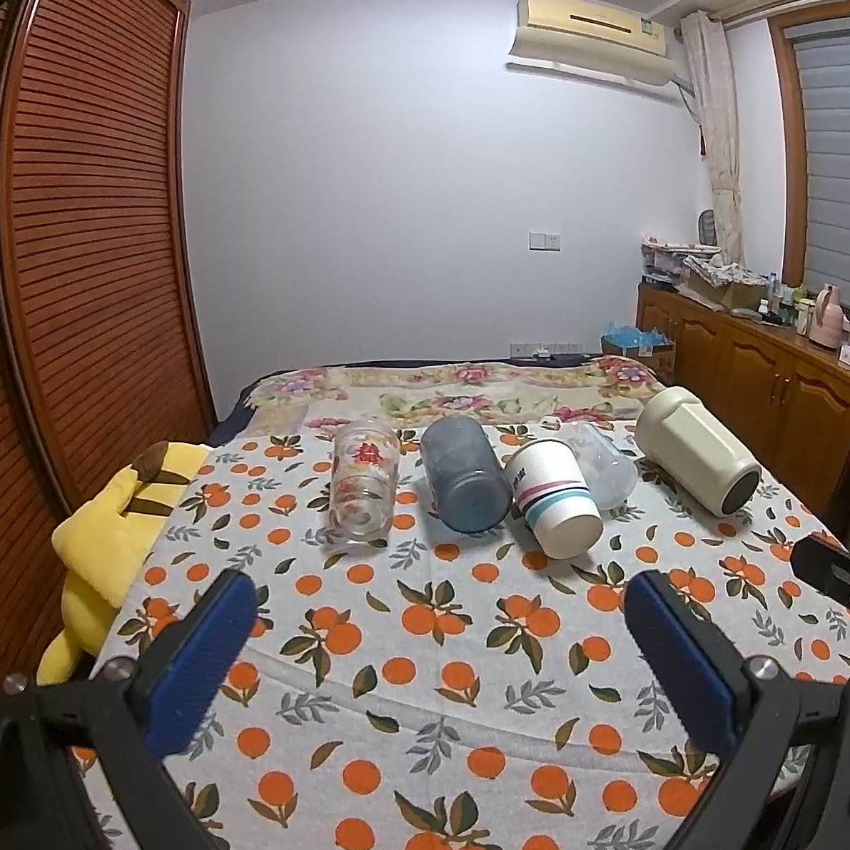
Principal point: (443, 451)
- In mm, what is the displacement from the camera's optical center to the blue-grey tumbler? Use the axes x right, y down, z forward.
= [19, 28, 346]
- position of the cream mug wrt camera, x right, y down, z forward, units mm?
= [250, 4, 377]
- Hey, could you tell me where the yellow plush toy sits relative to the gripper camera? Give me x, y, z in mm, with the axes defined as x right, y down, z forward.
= [-422, 117, 436]
